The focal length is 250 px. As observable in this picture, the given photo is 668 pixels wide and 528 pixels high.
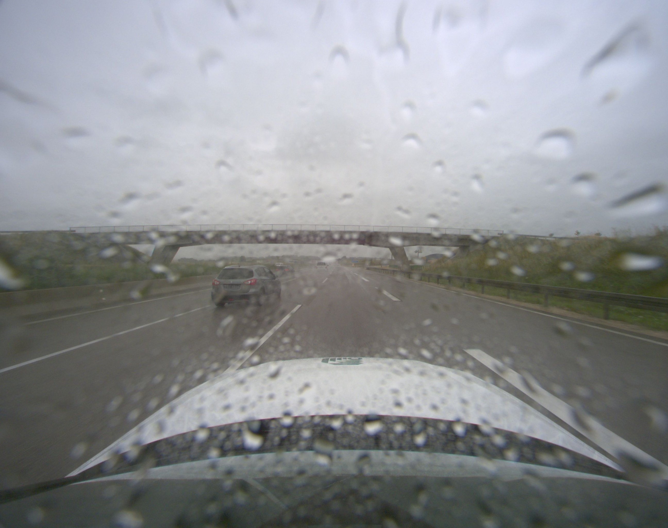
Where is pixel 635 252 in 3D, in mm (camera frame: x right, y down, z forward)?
(12970, -440, 10904)

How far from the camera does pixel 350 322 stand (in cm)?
641

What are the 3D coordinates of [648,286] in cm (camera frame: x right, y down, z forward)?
(1122, 87, 906)

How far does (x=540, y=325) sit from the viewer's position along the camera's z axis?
5.99 meters

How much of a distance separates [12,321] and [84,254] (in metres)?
44.4

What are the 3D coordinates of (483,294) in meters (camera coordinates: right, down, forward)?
(7.10, 1.54, 12.24)

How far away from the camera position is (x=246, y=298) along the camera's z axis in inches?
286

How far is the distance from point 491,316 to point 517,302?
12.2ft

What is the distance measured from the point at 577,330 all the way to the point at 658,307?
1800 millimetres

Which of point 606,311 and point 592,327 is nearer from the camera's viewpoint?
point 592,327

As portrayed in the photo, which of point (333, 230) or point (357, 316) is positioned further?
point (333, 230)

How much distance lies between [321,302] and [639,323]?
924 centimetres

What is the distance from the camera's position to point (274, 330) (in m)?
5.77

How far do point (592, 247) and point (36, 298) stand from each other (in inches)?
961

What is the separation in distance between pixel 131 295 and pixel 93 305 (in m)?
1.86

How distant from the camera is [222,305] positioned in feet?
22.9

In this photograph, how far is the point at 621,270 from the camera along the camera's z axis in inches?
414

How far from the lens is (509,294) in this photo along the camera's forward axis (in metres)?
12.9

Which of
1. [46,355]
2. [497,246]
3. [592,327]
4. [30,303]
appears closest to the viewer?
[46,355]

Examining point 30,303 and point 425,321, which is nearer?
point 425,321

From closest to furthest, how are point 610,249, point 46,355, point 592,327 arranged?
1. point 46,355
2. point 592,327
3. point 610,249

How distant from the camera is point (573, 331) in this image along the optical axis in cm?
544

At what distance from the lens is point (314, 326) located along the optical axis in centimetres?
610
